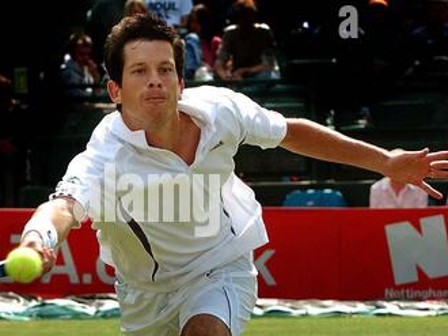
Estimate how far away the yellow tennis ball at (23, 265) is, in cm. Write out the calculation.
Endpoints: (3, 265), (43, 265)
Real size ≈ 14.2 cm
Size in the image = 43 − 3 = 40 px
Focal length ≈ 1580 px
Depth = focal length × real size ÷ size in the image = 1580 × 14.2 ÷ 40 = 560.9 cm
